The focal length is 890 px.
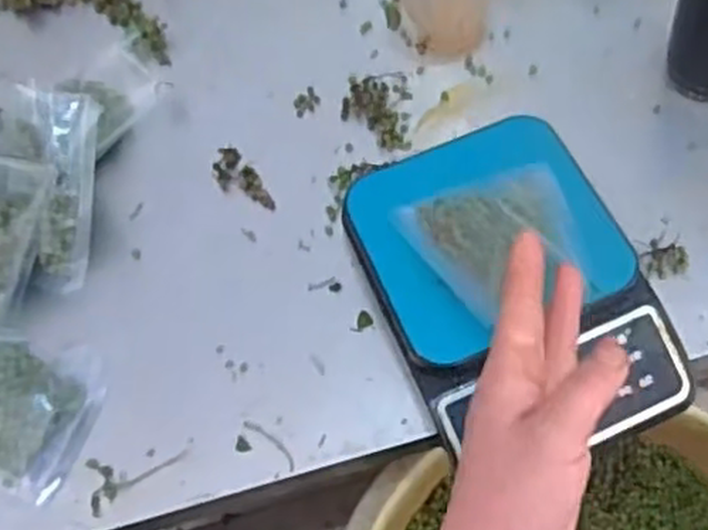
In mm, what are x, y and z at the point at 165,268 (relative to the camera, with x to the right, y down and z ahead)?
(-128, 2, 625)

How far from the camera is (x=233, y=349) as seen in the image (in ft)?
1.905

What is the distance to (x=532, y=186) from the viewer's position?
523mm

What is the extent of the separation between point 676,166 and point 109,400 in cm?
40.8

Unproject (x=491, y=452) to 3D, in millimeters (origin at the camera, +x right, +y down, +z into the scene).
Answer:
(54, 74, 346)

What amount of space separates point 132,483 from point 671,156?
1.362 feet

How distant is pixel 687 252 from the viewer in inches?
22.00

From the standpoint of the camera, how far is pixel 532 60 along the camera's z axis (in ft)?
2.165

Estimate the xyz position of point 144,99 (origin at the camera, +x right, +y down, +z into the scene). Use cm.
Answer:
(-15.5, -12.3, 68.0)

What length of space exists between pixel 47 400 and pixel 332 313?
178 millimetres

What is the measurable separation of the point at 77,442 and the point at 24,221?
0.495 feet

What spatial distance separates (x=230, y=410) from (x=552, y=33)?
36.8 centimetres

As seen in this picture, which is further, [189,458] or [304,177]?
[304,177]

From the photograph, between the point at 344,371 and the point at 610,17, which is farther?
the point at 610,17

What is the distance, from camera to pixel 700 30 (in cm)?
57.3

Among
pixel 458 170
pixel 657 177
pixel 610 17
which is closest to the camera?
pixel 458 170

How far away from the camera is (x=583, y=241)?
1.602 ft

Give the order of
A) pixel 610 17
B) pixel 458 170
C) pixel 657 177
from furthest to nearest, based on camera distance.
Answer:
pixel 610 17
pixel 657 177
pixel 458 170

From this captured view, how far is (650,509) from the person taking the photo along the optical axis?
653 mm

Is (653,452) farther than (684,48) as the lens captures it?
Yes

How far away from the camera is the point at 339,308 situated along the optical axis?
584mm

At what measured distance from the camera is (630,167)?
0.609 metres

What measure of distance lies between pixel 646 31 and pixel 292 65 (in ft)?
0.893
